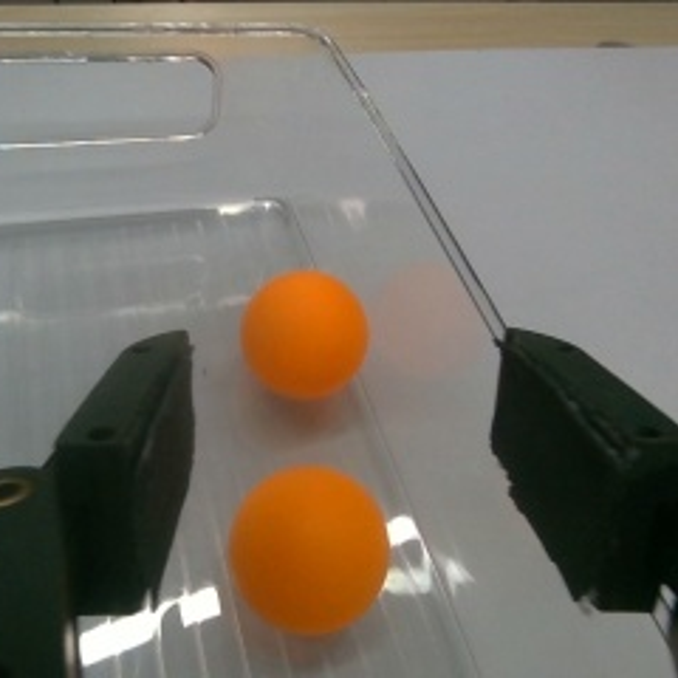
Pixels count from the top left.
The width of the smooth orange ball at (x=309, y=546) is 40 mm.
